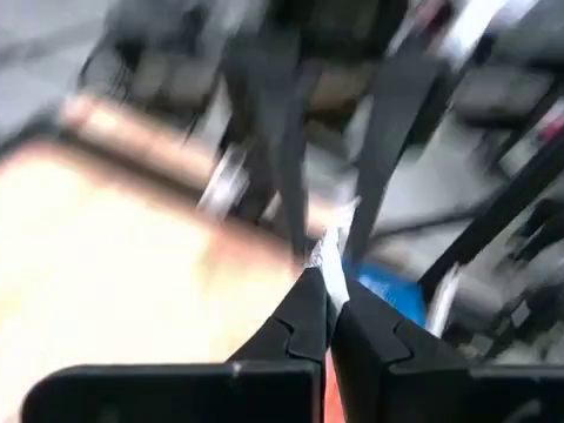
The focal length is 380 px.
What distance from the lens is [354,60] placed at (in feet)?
0.521

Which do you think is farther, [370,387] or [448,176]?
[448,176]

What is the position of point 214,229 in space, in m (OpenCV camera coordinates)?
(-0.114, 0.031, 0.644)

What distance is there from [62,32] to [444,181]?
356.4cm

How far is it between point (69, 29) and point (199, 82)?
3470 millimetres

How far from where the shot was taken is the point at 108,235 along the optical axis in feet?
1.771

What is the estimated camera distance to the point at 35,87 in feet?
7.193

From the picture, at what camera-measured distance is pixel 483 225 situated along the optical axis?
0.603 m

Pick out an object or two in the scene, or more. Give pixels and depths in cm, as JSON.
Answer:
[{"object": "white packet", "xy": [333, 269], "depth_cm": 10.1}]

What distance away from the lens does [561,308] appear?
0.685 m

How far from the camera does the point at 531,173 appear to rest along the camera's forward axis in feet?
1.788

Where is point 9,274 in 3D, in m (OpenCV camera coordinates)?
(-0.312, 0.072, 0.436)

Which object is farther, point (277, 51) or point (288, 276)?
point (288, 276)

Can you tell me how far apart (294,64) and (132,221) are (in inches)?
19.20

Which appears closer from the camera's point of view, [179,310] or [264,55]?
[264,55]

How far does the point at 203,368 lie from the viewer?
3.6 centimetres

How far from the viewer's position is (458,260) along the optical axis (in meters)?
0.649

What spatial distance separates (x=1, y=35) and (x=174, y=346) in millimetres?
2886
